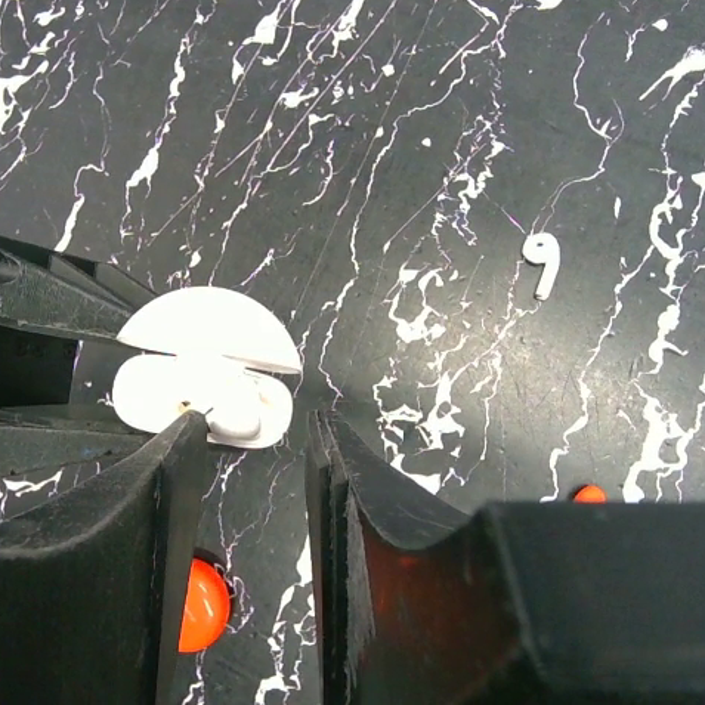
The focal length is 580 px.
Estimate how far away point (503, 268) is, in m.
0.301
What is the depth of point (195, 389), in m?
0.153
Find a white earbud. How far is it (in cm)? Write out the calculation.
Location: (540, 250)
Edge pixels: (540, 232), (540, 299)
Size in the image = 299 - 232 = 67 px
Actual size: about 3.4 cm
Distance = focal length * actual size / size in the image = 580 * 3.4 / 67 = 29.4 cm
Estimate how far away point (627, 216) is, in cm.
28.8
